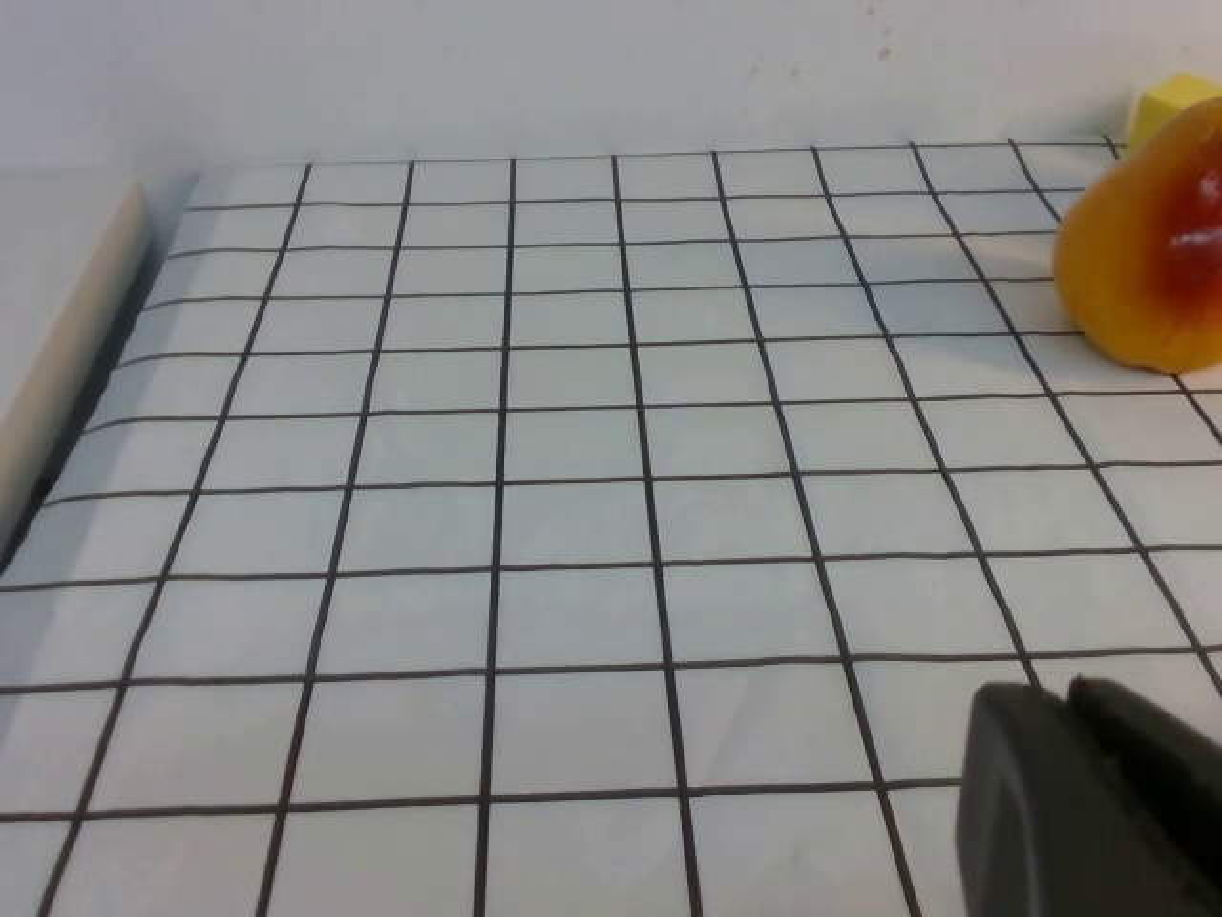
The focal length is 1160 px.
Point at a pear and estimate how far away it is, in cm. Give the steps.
Position in the image: (1158, 256)
Endpoints: (1137, 144), (1137, 365)
Size in pixels = 365 - 144 = 221 px
Actual size: about 7.9 cm
Depth = focal length * actual size / size in pixels = 1160 * 7.9 / 221 = 41.5 cm
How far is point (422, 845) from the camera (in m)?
0.283
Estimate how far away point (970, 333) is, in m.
0.461
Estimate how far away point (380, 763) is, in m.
0.301
